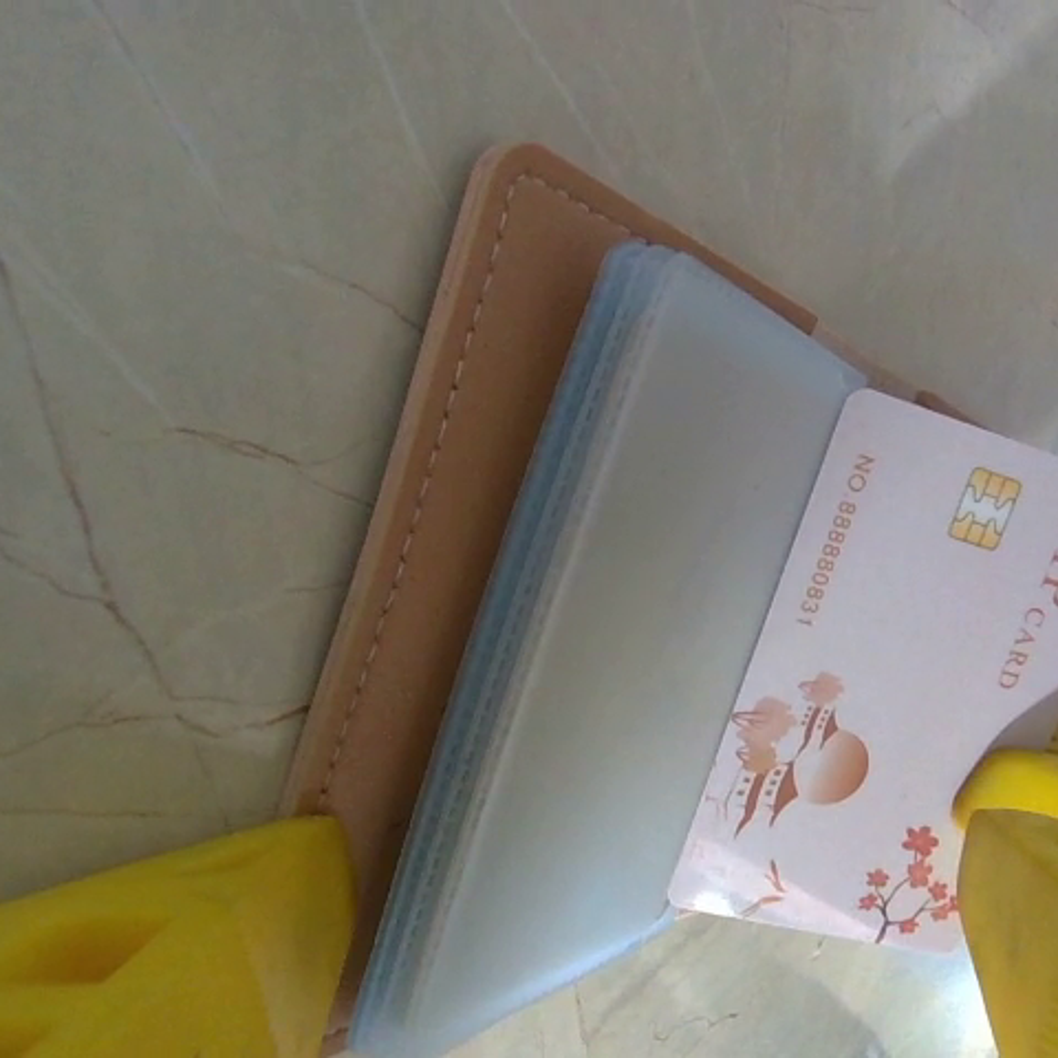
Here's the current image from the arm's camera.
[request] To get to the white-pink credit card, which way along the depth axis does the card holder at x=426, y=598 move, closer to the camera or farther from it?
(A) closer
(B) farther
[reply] (B) farther
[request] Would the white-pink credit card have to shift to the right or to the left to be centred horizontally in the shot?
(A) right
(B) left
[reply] (B) left
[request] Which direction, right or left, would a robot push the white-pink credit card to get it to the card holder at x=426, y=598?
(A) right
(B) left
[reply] (B) left
